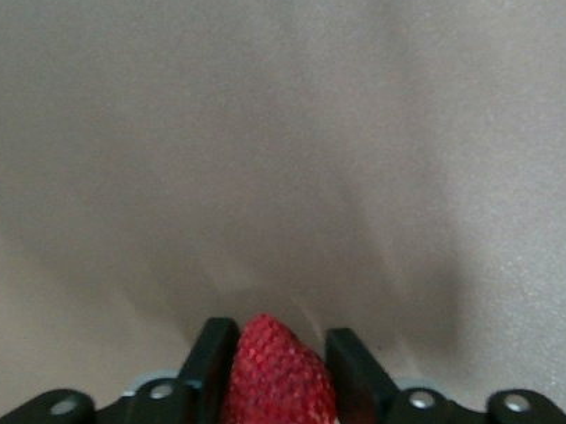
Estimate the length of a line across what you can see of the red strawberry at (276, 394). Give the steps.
True size ~ 2.8 cm
Edges: (225, 394), (335, 394)
Apparent size = 335 - 225 = 110 px
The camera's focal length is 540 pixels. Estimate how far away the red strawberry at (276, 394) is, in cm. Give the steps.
Distance from the camera = focal length * true size / apparent size = 540 * 2.8 / 110 = 13.7 cm
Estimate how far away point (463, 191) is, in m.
0.139
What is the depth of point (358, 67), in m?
0.140
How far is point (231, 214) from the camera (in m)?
0.149
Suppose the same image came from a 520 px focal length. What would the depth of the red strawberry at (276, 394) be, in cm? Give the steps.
Distance from the camera = focal length * true size / apparent size = 520 * 2.8 / 110 = 13.2 cm
